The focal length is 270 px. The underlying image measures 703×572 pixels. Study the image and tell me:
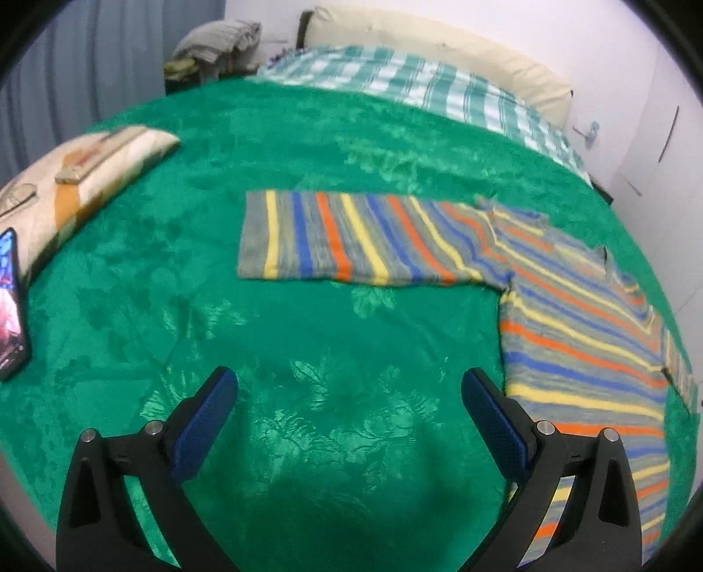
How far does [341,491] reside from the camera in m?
0.121

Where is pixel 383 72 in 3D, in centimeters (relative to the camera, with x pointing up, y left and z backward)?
(99.9, -17.0, -94.0)

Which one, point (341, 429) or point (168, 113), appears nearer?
point (341, 429)

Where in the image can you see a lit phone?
(11, 304)

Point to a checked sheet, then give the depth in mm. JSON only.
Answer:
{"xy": [418, 88], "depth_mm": 901}

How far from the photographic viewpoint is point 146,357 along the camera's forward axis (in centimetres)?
14.6

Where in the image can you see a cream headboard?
[440, 49]

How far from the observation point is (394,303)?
0.203m

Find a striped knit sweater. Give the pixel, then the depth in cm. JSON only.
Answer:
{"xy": [571, 317], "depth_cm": 22.1}

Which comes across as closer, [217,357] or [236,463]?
[236,463]

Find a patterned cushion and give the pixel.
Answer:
(84, 176)

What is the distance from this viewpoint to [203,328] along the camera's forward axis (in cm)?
16.6

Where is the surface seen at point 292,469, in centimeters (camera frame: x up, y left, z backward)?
(-9.9, 3.0, -12.5)

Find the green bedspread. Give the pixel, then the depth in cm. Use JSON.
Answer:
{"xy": [308, 335], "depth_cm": 17.7}

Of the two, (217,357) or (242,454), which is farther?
(217,357)

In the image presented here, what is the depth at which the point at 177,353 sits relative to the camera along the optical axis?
15.3cm

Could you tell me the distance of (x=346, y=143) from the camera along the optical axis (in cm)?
37.4

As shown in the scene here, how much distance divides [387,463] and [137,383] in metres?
0.168

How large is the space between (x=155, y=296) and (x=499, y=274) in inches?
11.88

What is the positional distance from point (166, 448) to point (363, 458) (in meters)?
0.115

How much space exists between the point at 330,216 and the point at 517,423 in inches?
8.98

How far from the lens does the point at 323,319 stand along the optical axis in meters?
0.187

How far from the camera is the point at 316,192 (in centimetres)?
27.3
